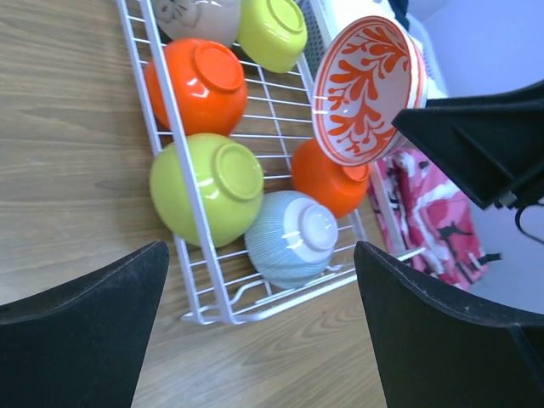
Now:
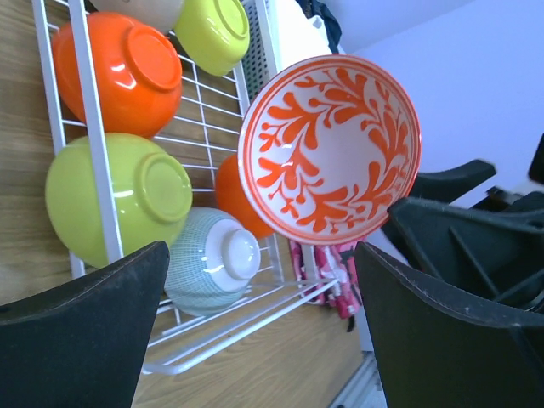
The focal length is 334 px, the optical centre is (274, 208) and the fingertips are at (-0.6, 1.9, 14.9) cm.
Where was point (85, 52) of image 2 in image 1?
[164, 75]
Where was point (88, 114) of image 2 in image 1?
[171, 122]
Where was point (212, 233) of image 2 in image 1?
[288, 210]
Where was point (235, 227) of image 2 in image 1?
[309, 203]
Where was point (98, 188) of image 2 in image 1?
[185, 180]
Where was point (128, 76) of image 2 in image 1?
[201, 87]
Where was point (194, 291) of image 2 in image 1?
[278, 263]
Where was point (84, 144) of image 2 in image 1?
[172, 147]
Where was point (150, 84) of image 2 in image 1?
[218, 88]
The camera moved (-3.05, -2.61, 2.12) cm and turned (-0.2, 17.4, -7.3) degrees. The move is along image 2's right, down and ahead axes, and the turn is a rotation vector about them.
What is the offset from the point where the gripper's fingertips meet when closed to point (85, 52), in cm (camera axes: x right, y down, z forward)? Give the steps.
Same point in image 1: (164, 75)
Lens distortion: small, but the parallax is too slight for a reliable depth
Estimated depth ≈ 21.4 cm
Right of the camera ≈ -12.3 cm
Down from the camera ≈ -10.1 cm
Offset = (right, down, depth) - fingertips = (-12.3, -10.1, 21.4) - (-0.6, 1.9, 14.9) = (-11.7, -12.0, 6.5) cm
If I closed now, would that point be between the fingertips? no
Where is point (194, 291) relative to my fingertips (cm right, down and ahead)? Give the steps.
Same point in image 1: (278, 263)
Lens distortion: small
Without the rotation = (278, 263) rotated by (0.2, -17.4, 7.3) degrees = (167, 258)
Disparity in y = 258 - 291 = -33 px
Pixels from centre = 258 - 208 = 50 px
Depth = (focal length × move down - pixels from centre × move ahead) / disparity = (334 × (-2.61) - 50 × 2.12) / (-33) = (-871.74 - 106) / (-33) = -977.74 / (-33) = 29.6 cm
Right of the camera = (x - centre x) × depth / focal length = (194 - 274) × 29.6 / 334 = -7.1 cm
Down from the camera = (y - centre y) × depth / focal length = (291 - 208) × 29.6 / 334 = 7.4 cm
Offset = (right, down, depth) - fingertips = (-7.1, 7.4, 29.6) - (-0.6, 1.9, 14.9) = (-6.5, 5.5, 14.7) cm
If I closed now, would that point be between the fingertips? no
